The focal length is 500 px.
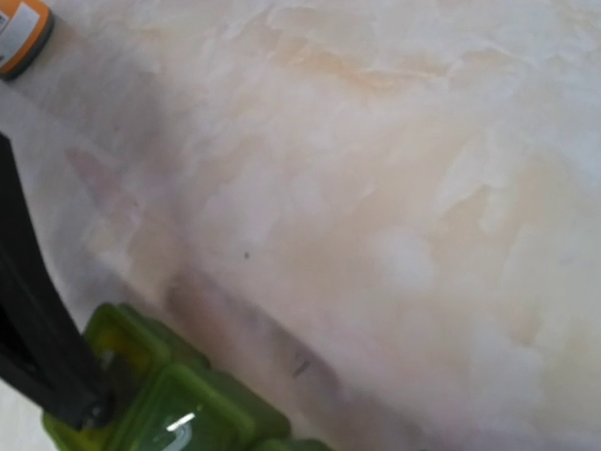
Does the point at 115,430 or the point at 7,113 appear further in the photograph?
the point at 7,113

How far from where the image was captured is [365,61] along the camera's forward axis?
0.486 ft

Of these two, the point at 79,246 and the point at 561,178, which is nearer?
the point at 561,178

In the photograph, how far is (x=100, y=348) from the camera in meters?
0.12

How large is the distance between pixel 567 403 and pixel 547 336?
1.5 centimetres

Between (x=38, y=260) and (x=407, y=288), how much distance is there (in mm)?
88

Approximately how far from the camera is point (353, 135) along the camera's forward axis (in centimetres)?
14.0

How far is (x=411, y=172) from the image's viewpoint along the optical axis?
0.13 meters

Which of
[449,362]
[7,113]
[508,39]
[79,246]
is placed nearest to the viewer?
[449,362]

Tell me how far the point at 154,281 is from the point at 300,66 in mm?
84

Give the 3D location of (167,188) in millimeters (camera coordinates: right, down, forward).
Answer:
(-45, -13, 164)

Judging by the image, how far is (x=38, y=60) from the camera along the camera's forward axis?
25.0cm

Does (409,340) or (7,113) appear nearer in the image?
(409,340)

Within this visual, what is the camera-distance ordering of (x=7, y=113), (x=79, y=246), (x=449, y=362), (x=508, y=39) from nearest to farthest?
(x=449, y=362)
(x=508, y=39)
(x=79, y=246)
(x=7, y=113)

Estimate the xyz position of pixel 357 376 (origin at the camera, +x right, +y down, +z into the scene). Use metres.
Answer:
(0.013, 0.036, 0.114)

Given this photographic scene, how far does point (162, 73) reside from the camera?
190 millimetres

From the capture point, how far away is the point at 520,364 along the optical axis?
0.327 ft

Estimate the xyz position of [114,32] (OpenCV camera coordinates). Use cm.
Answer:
(-9.0, -9.3, 22.1)

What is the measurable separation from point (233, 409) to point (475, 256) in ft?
0.21

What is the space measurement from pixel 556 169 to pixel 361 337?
0.06m

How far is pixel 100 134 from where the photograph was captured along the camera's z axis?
194mm

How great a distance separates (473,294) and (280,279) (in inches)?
1.99

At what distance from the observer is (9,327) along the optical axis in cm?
12.3
